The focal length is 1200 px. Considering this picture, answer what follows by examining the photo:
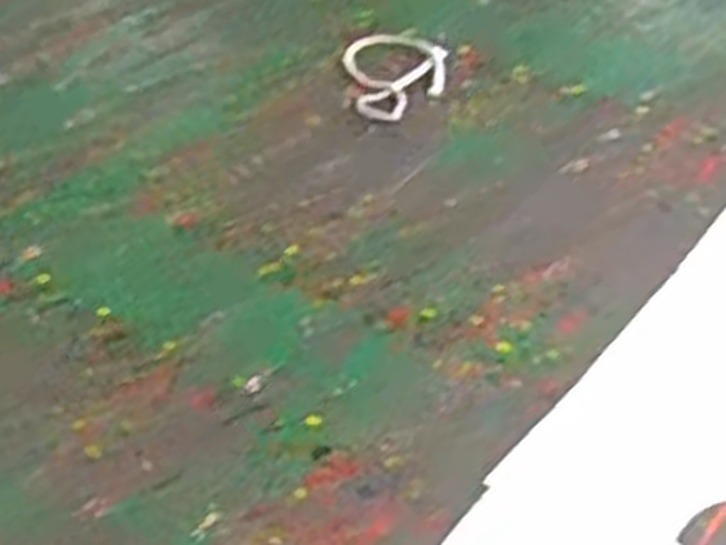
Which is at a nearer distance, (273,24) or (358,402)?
(358,402)

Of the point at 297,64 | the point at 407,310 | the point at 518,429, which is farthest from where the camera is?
the point at 297,64

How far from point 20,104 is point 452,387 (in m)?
0.451

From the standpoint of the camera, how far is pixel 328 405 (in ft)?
2.388

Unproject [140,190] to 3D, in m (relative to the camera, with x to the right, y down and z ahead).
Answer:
(-0.166, -0.061, 0.893)

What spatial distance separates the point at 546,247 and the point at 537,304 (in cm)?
6.2

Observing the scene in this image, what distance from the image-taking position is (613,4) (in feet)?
3.951

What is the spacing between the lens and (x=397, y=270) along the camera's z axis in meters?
0.846

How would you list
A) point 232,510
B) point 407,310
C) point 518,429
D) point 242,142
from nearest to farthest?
1. point 232,510
2. point 518,429
3. point 407,310
4. point 242,142

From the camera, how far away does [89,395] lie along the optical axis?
0.716 meters

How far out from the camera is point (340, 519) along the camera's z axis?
65.4cm

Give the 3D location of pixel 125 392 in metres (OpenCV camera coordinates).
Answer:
(-0.144, 0.073, 0.719)

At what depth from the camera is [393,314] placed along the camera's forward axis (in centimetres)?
80.7

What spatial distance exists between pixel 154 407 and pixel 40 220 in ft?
0.713

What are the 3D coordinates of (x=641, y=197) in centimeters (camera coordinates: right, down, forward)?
(20.9, -5.5, 93.7)

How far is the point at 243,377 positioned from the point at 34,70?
0.415 metres

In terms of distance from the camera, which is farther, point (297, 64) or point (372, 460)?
point (297, 64)

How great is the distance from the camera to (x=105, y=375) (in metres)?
0.728

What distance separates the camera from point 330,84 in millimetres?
1041

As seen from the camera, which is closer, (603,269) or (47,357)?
(47,357)

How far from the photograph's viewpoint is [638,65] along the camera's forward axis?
1.110 metres

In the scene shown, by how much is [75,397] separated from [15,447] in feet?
0.163

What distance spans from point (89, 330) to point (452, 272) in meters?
0.251
